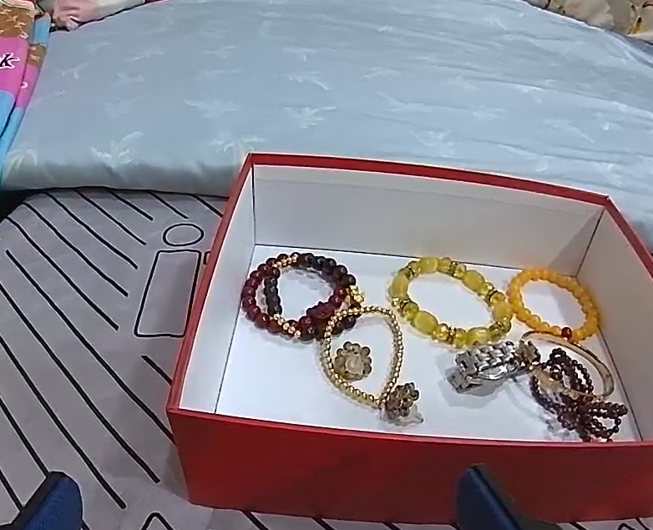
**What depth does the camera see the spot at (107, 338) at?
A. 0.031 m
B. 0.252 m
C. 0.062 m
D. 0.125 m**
B.

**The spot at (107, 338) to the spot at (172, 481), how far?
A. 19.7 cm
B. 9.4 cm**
B.

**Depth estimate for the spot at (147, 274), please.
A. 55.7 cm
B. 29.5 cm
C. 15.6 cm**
B.

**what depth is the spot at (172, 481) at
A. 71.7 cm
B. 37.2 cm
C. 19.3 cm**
C.

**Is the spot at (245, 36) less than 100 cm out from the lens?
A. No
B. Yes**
B.

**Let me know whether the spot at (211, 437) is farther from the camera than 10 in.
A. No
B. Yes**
A.

